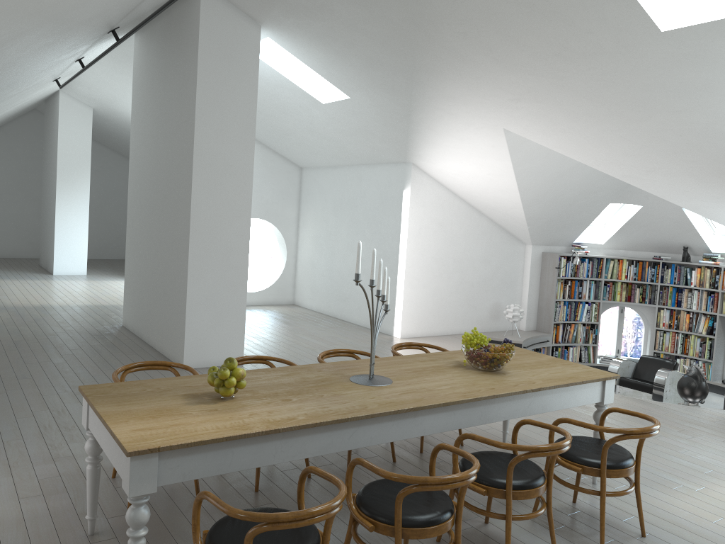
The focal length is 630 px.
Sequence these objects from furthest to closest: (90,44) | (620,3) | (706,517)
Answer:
(90,44) > (620,3) > (706,517)

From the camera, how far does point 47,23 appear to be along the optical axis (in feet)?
13.1

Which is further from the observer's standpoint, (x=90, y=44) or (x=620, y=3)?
(x=90, y=44)

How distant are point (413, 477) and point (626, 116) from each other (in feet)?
14.5

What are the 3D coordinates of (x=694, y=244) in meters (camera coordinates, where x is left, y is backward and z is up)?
(-5.50, -10.39, 0.15)

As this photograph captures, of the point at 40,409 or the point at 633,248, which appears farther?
the point at 633,248

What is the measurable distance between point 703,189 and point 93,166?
54.1ft

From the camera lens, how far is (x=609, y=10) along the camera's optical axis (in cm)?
454

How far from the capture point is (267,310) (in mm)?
11162

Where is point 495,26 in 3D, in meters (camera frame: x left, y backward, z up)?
(-1.12, -5.27, 1.90)

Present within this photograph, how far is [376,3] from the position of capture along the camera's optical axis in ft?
18.6

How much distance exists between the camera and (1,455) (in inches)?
169

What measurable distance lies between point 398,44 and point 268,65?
7.83 ft

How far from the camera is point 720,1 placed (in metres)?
4.20

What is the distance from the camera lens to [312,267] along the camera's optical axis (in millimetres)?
11570

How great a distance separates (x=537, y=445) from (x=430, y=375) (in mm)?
1055

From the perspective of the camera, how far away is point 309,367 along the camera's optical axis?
406 cm

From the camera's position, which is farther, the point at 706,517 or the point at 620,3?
the point at 620,3

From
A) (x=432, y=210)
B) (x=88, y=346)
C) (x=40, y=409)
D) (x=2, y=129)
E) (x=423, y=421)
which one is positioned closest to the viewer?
(x=423, y=421)

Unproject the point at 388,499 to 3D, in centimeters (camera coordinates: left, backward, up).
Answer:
(-12, -293, -115)

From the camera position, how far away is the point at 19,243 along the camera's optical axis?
17370 millimetres

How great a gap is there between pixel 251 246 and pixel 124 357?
39.1 feet

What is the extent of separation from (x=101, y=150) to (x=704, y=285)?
52.2 feet
